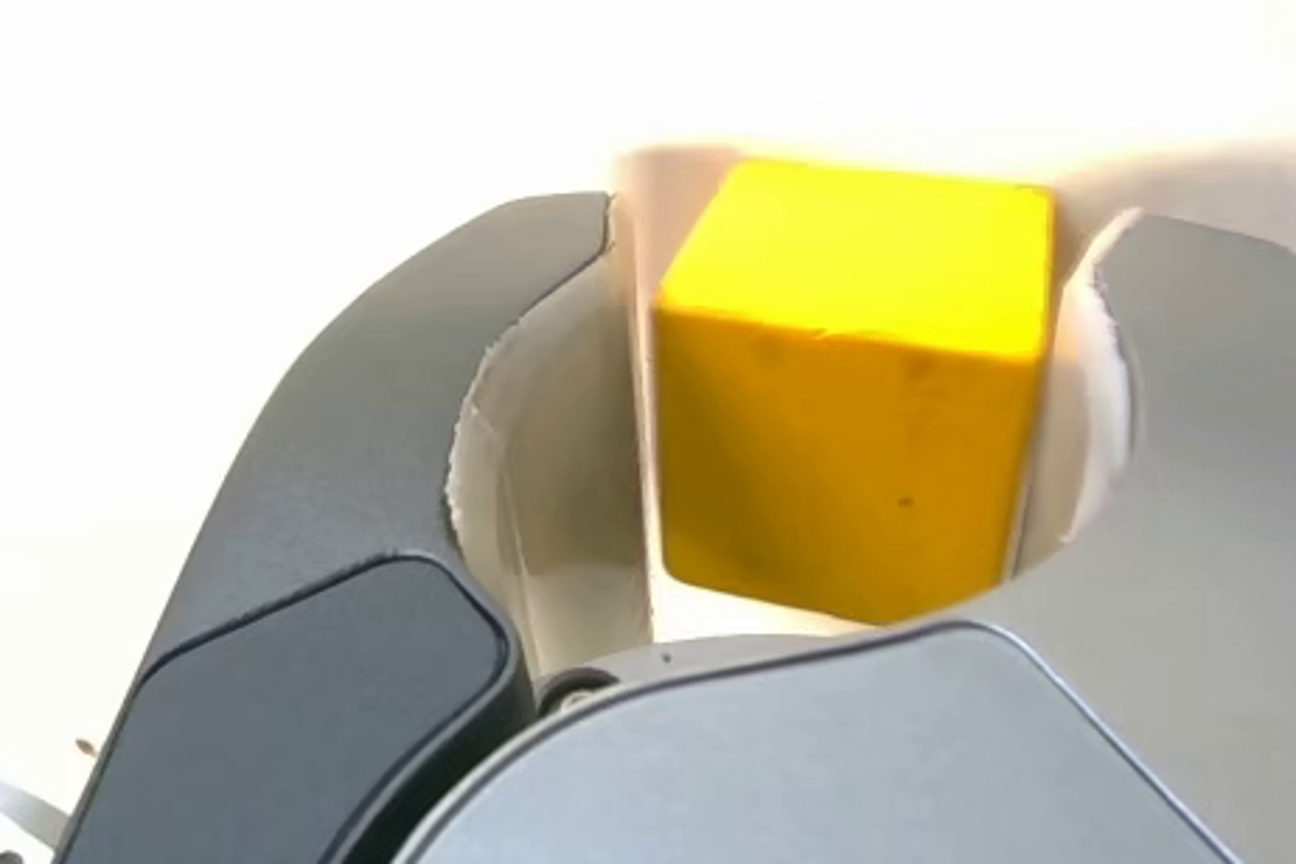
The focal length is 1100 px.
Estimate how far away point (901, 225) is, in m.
0.126
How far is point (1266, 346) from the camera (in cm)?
8.0
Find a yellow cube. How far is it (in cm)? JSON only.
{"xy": [856, 385], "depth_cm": 11.1}
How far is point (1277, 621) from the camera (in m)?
0.060
